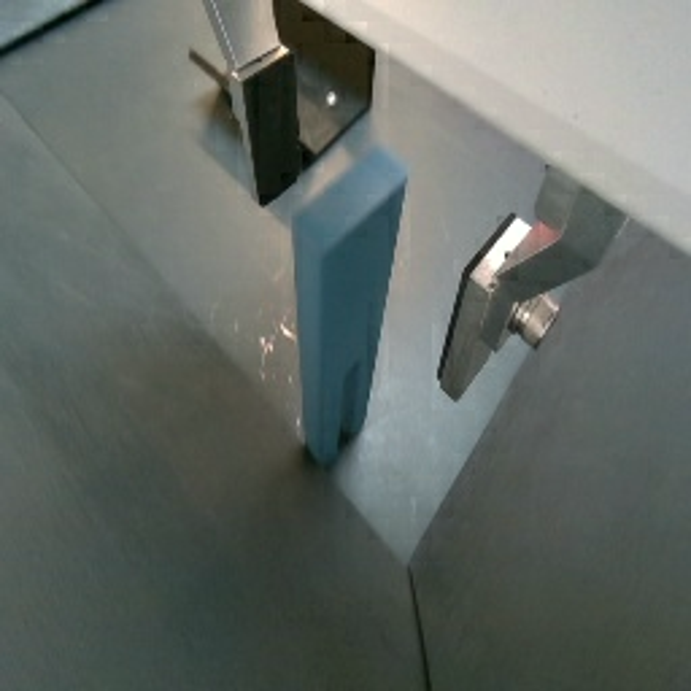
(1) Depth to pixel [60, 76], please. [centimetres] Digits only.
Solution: 39.2
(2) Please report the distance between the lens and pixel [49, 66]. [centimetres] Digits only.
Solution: 39.7
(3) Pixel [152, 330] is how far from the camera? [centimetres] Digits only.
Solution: 24.3
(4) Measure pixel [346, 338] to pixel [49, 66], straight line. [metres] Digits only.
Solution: 0.409
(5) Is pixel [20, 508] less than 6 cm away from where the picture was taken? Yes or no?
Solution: no
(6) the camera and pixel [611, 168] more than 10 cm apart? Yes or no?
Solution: no
